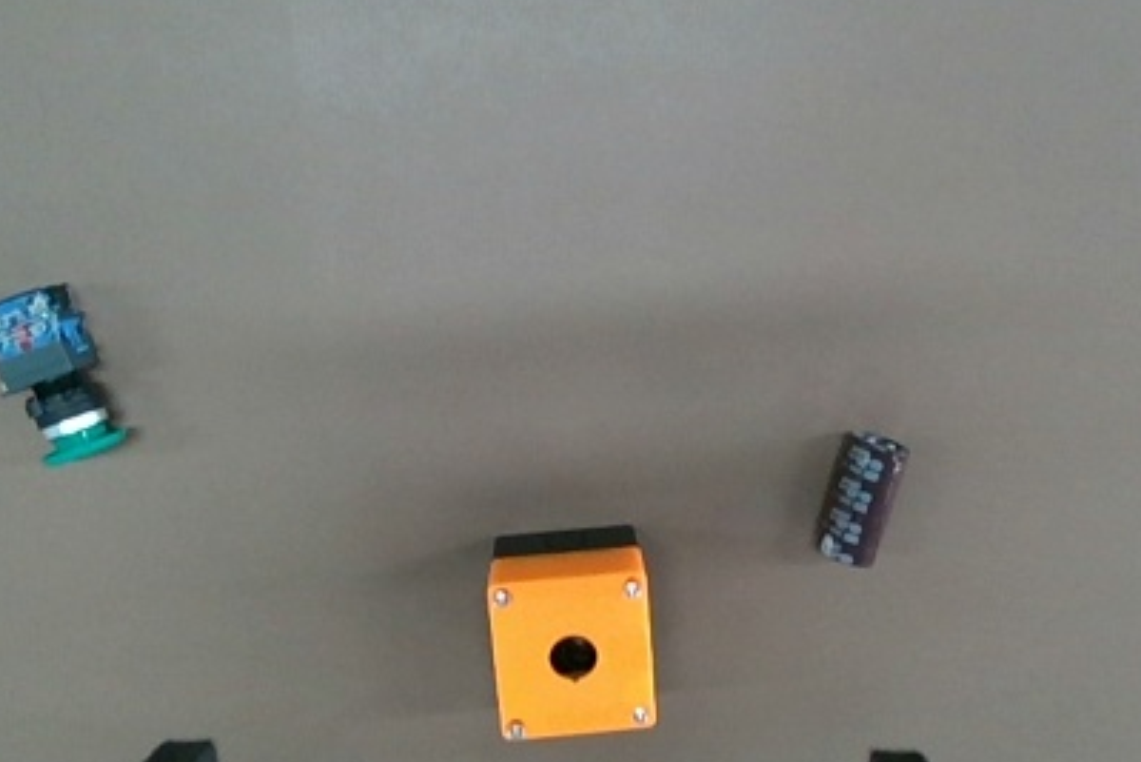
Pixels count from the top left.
Tell me how long the small dark component is, end to end. (in centimeters) No need to be exact. -> 7 centimetres
I'm curious how wide the small dark component is. (in centimeters) No need to be exact. -> 3 centimetres
How far from the camera would you say the small dark component is (centimeters)? No need to be exact. -> 54 centimetres
Estimate the distance between the camera and the green-capped button. (in centimeters) No need to be exact. -> 49 centimetres
